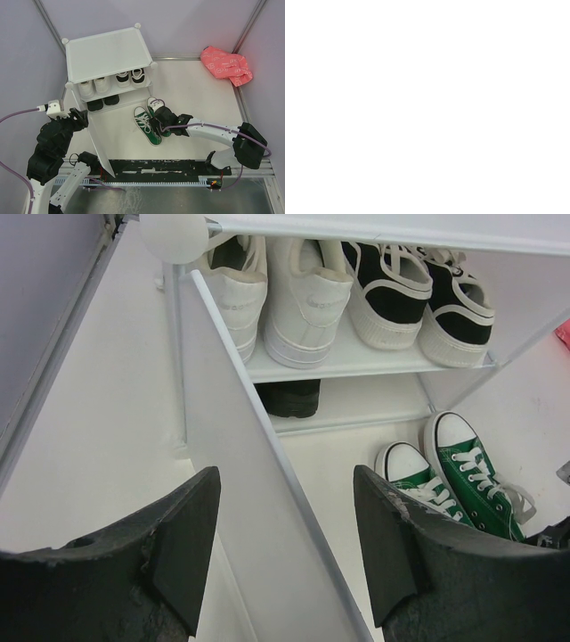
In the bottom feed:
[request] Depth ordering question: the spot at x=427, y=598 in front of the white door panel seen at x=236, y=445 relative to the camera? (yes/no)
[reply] Yes.
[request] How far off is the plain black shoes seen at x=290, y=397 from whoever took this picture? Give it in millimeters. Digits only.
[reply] 467
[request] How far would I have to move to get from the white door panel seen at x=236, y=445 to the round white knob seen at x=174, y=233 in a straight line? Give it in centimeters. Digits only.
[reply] 11.4
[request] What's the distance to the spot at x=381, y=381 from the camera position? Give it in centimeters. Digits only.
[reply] 59.8
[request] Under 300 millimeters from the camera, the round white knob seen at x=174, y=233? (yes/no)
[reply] Yes.
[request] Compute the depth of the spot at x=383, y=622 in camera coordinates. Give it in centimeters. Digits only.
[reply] 10.1
